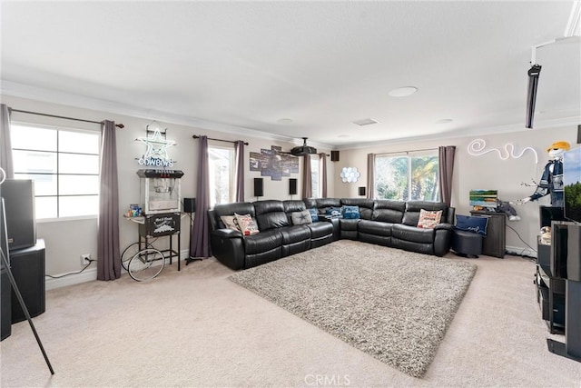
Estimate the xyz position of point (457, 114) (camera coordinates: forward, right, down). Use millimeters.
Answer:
(3920, 2651, -1271)

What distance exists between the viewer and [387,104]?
350 cm

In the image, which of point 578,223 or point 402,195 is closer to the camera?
point 578,223

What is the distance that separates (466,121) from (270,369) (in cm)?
489

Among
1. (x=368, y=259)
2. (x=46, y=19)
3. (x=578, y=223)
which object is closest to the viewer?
(x=46, y=19)

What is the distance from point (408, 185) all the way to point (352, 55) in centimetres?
471

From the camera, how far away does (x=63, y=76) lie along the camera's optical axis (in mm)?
2619

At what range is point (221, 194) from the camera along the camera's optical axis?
4906 mm

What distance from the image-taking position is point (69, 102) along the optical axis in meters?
3.15

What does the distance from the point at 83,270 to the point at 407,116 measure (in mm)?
5317

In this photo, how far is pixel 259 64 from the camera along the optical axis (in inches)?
91.0

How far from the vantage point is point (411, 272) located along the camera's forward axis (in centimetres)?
360

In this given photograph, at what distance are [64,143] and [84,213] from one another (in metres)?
0.96

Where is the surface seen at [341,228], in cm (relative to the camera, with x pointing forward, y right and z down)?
(573, 119, 80)

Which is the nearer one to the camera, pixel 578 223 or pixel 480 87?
pixel 578 223

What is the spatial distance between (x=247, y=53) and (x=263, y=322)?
243cm

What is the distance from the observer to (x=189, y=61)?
89.4 inches

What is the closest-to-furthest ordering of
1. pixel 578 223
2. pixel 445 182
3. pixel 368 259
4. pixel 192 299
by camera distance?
pixel 578 223 < pixel 192 299 < pixel 368 259 < pixel 445 182

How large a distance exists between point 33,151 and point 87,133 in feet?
1.98

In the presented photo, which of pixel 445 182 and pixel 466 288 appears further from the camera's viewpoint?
pixel 445 182

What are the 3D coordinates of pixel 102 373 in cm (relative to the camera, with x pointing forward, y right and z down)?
(169, -129, 124)

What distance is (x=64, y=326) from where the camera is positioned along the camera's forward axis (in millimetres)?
2260

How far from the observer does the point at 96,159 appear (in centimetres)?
351
